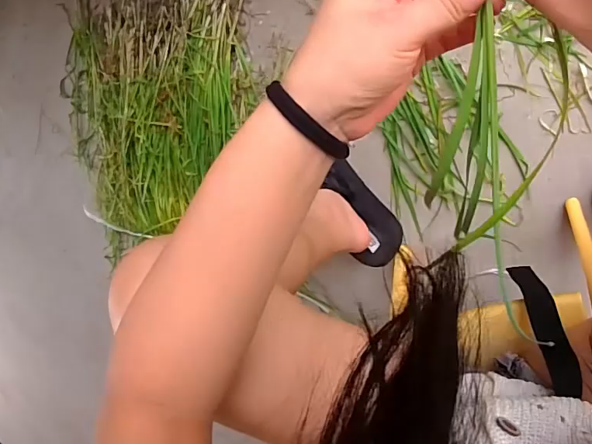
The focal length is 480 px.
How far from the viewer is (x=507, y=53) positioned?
591 millimetres

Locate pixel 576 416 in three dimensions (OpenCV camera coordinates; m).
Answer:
(0.193, 0.143, 0.276)

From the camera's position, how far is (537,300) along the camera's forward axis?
445 mm

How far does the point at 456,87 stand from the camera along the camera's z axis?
63.8 centimetres

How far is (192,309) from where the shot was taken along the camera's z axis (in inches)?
9.71

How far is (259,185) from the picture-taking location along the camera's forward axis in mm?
230

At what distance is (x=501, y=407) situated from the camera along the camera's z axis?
0.268m

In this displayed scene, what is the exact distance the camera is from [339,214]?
65.6 centimetres

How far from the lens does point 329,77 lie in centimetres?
20.8

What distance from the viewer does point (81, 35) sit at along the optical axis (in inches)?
34.80
